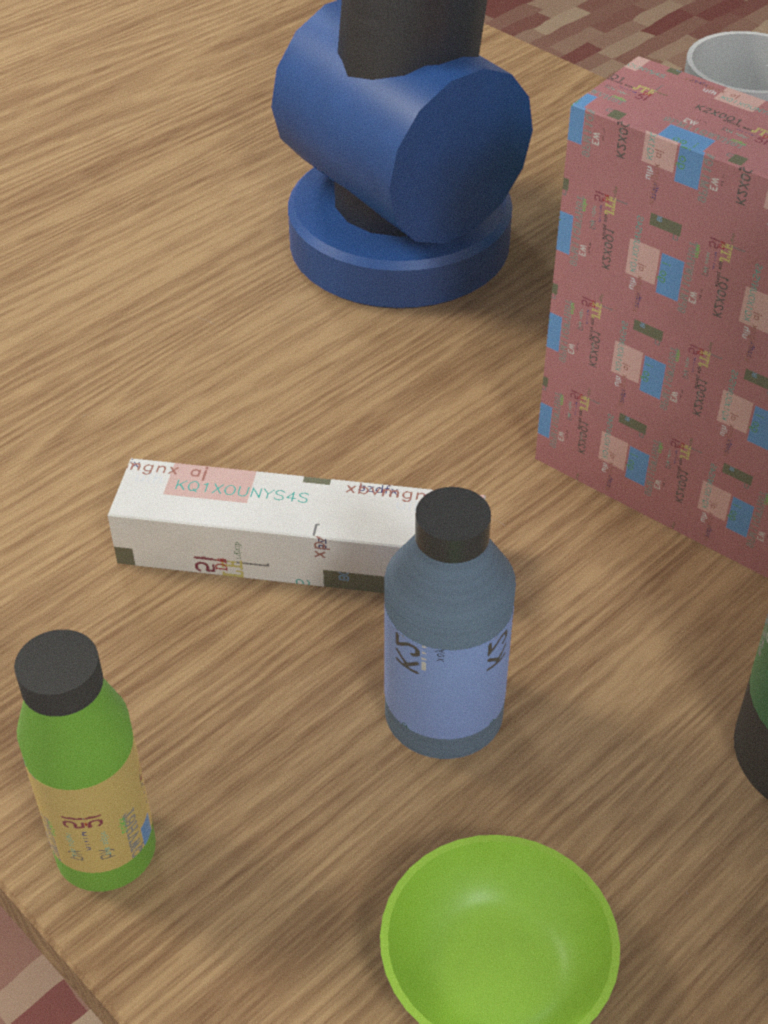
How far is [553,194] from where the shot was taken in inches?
37.31

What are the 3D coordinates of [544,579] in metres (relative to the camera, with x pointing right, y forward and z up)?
(0.080, 0.704, -0.034)

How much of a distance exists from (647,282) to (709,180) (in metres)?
0.065

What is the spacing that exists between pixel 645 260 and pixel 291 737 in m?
0.268

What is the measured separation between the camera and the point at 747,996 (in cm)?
55.0

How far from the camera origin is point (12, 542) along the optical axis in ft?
2.371

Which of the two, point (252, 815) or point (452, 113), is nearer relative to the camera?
point (252, 815)

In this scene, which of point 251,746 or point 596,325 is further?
point 596,325

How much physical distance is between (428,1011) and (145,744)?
18.2 cm

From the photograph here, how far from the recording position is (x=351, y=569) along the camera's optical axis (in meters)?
0.688

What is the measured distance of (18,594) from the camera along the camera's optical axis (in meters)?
0.698

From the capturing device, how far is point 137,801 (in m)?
0.561

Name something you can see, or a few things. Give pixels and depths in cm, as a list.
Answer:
- bowl (499, 936): 56.4 cm

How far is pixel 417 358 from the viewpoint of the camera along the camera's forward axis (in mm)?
826

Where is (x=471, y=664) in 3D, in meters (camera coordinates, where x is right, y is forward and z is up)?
(0.036, 0.583, -0.063)

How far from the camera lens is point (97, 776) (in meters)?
0.529

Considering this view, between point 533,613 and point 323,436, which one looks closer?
point 533,613

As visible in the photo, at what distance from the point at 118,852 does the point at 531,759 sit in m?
0.185
